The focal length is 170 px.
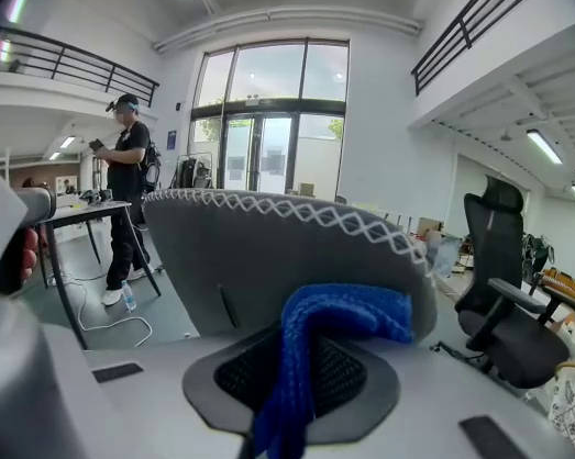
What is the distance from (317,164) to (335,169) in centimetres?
38.7

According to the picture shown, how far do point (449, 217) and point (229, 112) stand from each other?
17.260ft

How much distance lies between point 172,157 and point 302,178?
3.126 meters

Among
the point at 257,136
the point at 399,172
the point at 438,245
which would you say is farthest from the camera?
the point at 257,136

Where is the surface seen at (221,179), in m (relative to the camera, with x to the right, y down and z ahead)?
(-1.508, -1.148, 3.635)

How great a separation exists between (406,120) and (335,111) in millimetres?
1362

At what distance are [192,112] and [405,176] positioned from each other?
4932mm

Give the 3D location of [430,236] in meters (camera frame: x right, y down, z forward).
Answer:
(2.702, 0.102, 2.522)

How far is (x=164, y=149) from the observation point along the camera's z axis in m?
3.393

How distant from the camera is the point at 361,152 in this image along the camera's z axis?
107.33 inches

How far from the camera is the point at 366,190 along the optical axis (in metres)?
2.853

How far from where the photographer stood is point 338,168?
3110 millimetres

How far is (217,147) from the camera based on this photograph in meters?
3.504

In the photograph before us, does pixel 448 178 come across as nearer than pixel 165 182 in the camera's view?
Yes

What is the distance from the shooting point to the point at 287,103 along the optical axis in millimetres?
2977

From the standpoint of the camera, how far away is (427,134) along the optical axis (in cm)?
234.4

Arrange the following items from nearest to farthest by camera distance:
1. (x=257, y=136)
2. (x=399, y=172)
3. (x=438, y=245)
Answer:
(x=438, y=245) → (x=399, y=172) → (x=257, y=136)

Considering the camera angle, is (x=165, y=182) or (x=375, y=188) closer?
(x=375, y=188)

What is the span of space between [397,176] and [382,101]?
1460 millimetres

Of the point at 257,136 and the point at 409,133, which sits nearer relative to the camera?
the point at 409,133

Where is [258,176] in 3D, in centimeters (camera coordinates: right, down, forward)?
(-61.6, -114.2, 348.2)

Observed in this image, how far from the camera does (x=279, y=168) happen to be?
335.6cm

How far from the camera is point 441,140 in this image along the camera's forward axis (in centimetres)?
229.3
